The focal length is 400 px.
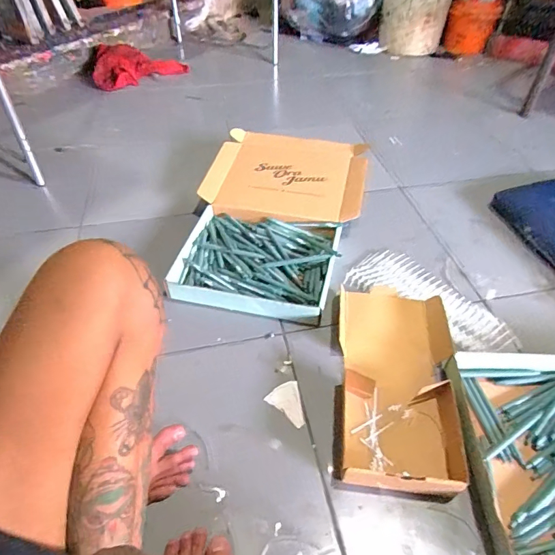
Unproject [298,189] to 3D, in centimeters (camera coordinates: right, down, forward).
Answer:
(5.0, -20.6, 94.2)

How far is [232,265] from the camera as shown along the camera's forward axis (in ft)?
2.666

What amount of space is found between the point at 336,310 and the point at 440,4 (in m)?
1.342

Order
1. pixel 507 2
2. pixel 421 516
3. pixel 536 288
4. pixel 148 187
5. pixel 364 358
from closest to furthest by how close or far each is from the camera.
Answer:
pixel 421 516 < pixel 364 358 < pixel 536 288 < pixel 148 187 < pixel 507 2

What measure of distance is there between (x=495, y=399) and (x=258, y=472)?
1.266 feet

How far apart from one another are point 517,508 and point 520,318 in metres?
0.354

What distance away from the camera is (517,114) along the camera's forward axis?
4.003 ft

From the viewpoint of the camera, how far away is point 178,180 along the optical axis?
122.6 cm

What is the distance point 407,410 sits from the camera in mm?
633

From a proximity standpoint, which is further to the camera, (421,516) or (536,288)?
(536,288)

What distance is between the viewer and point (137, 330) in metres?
0.389

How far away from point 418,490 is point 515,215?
0.683m

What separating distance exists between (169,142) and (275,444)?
1.028 m

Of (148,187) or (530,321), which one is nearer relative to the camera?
(530,321)

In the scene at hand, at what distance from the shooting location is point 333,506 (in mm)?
545

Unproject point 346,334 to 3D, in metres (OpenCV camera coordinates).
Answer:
(0.125, 0.104, 0.734)

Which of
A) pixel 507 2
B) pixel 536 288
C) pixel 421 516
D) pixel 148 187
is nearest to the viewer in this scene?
pixel 421 516

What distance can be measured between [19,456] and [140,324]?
143 millimetres

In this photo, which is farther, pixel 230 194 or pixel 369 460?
pixel 230 194

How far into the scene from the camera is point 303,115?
1825 mm

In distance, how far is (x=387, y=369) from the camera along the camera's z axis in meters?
0.684

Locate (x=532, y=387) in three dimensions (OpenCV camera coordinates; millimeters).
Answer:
(405, 175, 641)

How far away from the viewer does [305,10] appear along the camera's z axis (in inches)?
63.62
